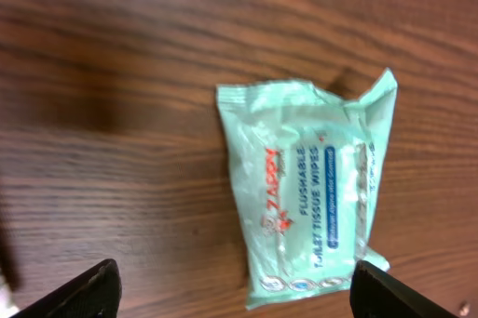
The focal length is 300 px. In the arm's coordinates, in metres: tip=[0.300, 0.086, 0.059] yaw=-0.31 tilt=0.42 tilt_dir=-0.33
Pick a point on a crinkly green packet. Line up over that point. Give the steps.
Crinkly green packet: at (307, 136)
Spot straight below the gripper: (179, 183)
Error right in the picture ≈ 0.052 m
Error up in the picture ≈ 0.028 m
Picture right, in the arm's axes = (cos(yaw), sin(yaw)) = (cos(-0.31), sin(-0.31)) = (0.952, -0.305)
Picture up, in the arm's axes = (-sin(yaw), cos(yaw)) = (0.305, 0.952)
Move = error right × picture right + error up × picture up = 0.052 × (0.952, -0.305) + 0.028 × (0.305, 0.952) = (0.058, 0.011) m
Goal = tip + move = (0.300, 0.086) + (0.058, 0.011) = (0.358, 0.097) m
Distance to move = √(0.058² + 0.011²) = 0.059 m
Lined up already (within 0.02 m)? 0.059 ≥ 0.02, so no
